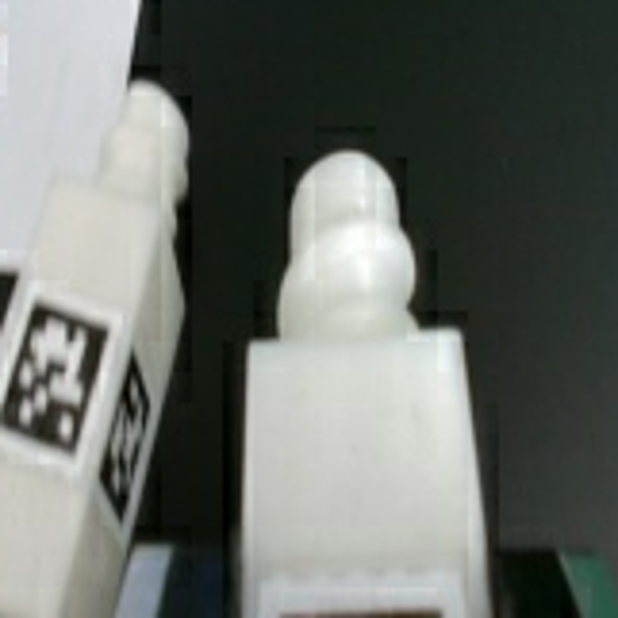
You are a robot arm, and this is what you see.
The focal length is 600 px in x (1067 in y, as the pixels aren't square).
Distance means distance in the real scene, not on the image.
Measure the straight-line distance from pixel (508, 251) to pixel (63, 351). 12.5 cm
From the camera, how far is pixel (370, 109)? 19.9 cm
Quick one: pixel (59, 105) nearer the lens than pixel (63, 351)? No
What is the true 3D distance from pixel (1, 566) to pixel (393, 17)? 15.2 cm
Estimate depth: pixel (508, 251). 18.3 cm
How much further away from here is pixel (427, 13) than pixel (1, 566)? 8.3 cm
distance camera pixel (393, 17) 21.0 cm
What's the straight distance from pixel (370, 109) over to pixel (427, 13)? 3.3 cm
